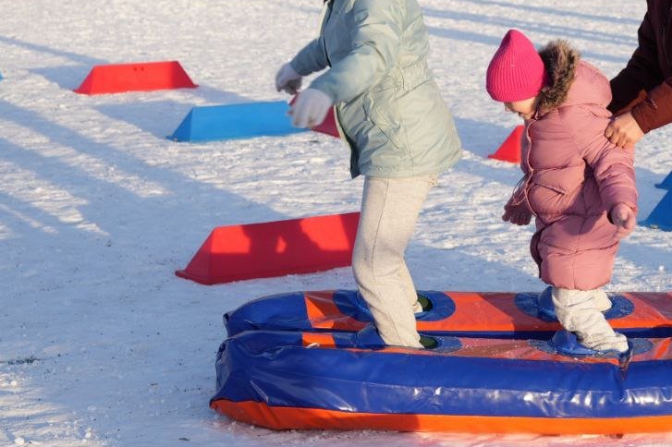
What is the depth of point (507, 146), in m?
8.46
